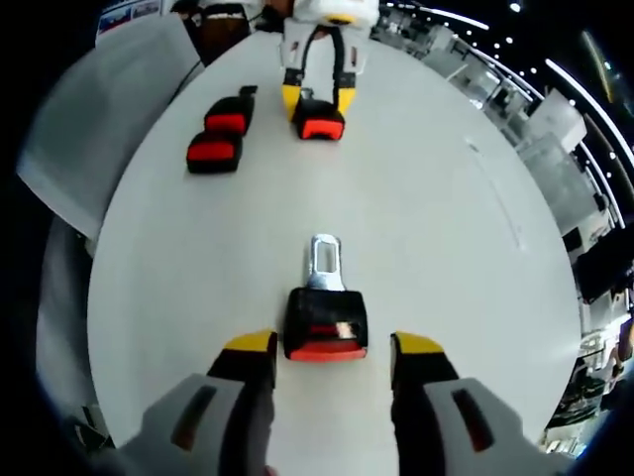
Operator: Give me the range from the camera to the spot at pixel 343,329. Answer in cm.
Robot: 11.2 cm.
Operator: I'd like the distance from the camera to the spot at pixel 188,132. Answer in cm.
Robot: 18.7 cm.
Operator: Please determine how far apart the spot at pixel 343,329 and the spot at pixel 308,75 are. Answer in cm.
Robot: 42.5 cm.
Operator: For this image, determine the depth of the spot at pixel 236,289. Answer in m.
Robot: 0.134 m.
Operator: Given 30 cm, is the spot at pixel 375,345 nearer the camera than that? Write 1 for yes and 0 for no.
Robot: 1
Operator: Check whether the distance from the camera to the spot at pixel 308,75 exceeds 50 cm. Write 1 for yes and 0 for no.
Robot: 0
